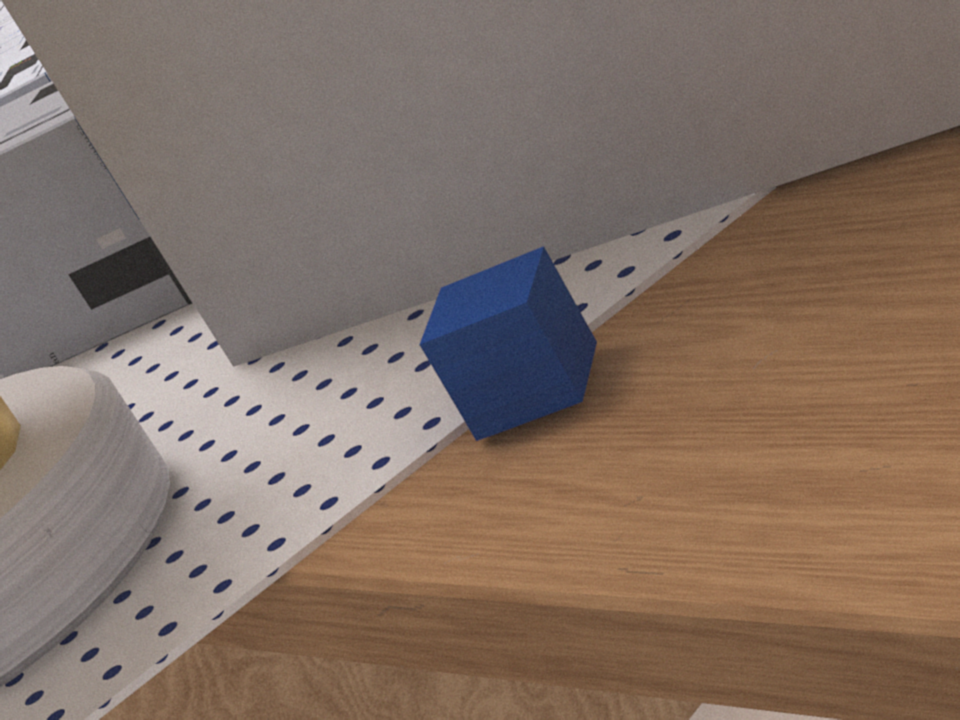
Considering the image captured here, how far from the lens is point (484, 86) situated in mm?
590

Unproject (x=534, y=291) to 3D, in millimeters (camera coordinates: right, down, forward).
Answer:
(13, -16, 526)

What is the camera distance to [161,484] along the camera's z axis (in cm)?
59.6

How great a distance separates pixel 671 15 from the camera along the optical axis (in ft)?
1.850

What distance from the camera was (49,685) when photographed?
542 millimetres

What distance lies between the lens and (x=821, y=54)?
0.558 metres

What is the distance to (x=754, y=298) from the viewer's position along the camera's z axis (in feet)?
1.762

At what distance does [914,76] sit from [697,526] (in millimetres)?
153

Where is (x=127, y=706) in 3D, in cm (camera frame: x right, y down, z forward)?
(-20.8, 20.5, 134.0)

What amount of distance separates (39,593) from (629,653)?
166 mm

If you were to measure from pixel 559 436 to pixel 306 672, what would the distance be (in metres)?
0.927

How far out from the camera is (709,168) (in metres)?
0.584

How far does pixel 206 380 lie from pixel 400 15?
0.456 feet

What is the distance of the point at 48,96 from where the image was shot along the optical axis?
29.61 inches

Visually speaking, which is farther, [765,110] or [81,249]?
[81,249]

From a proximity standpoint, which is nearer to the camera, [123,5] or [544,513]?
[544,513]

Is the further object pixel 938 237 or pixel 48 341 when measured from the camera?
pixel 48 341
